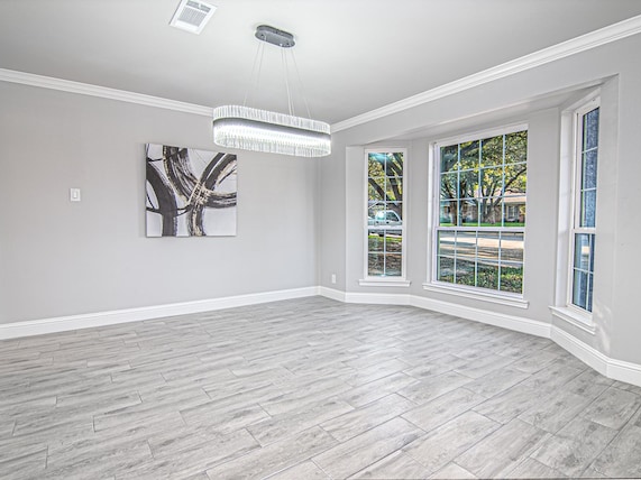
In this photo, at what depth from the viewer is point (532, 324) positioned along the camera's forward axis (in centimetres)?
391

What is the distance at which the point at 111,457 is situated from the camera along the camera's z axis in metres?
1.97

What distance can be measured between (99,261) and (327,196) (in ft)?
10.5

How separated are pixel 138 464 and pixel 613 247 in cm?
346

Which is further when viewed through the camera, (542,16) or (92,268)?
(92,268)

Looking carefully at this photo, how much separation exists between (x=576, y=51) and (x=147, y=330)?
15.9 ft

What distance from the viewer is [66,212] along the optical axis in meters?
4.13

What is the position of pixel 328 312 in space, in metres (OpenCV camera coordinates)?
(0.11, 0.96, 4.96)

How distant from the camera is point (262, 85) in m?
4.07

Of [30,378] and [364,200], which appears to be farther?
[364,200]

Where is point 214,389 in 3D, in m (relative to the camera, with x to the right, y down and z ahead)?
(-0.76, 1.08, 2.73)

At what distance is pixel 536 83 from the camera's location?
327 centimetres

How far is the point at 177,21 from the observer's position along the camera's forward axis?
9.15 ft

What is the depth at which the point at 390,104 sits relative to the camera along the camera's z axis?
15.3 feet

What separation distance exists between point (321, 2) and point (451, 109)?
2047mm

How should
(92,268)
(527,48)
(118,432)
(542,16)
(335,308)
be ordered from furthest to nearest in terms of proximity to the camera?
(335,308) > (92,268) > (527,48) > (542,16) > (118,432)

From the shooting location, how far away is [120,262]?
4.45 m

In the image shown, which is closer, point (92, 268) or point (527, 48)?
point (527, 48)

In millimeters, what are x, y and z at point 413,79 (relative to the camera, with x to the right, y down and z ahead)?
(962, -1658, 3830)

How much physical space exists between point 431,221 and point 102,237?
4.04 metres

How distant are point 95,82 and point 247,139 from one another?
2.27 meters

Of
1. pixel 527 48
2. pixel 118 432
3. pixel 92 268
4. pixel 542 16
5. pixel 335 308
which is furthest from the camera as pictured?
pixel 335 308

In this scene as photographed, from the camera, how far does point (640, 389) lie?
262 centimetres
